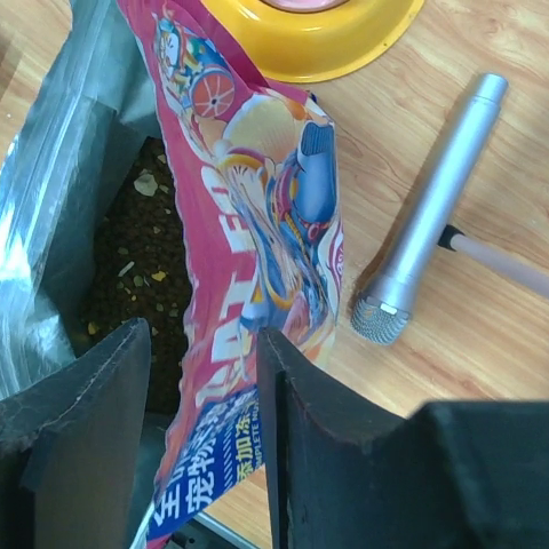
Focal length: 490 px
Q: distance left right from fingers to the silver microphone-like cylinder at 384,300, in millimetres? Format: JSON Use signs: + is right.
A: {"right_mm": 140}
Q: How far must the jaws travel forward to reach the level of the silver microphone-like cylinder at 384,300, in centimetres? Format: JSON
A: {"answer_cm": 15.8}
